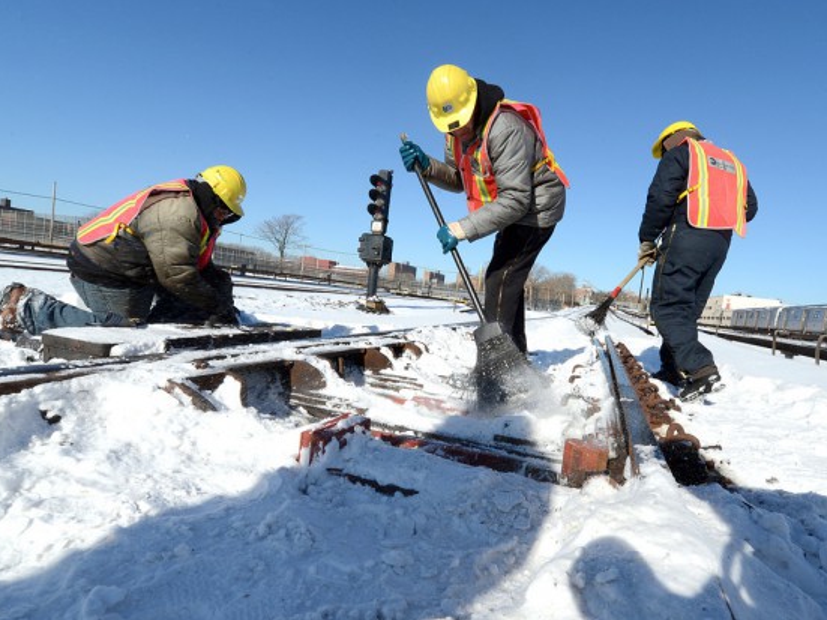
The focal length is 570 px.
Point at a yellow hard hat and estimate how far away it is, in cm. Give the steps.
Pixel: (451, 96)
Edges: (448, 132), (452, 65)
Size in the image = √((452 − 448)² + (132 − 65)²) = 67 px
Actual size ≈ 32.9 cm
Depth = focal length × actual size ÷ size in the image = 570 × 32.9 ÷ 67 = 279.9 cm
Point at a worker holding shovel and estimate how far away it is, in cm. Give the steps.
Pixel: (494, 182)
Edges: (464, 71), (524, 350)
Size in the image = √((524 − 464)² + (350 − 71)²) = 285 px
Actual size ≈ 144.2 cm
Depth = focal length × actual size ÷ size in the image = 570 × 144.2 ÷ 285 = 288.4 cm
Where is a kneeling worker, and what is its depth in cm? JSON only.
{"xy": [143, 261], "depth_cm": 326.0}
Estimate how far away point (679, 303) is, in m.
3.329
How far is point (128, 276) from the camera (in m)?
3.282
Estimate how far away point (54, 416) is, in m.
1.743
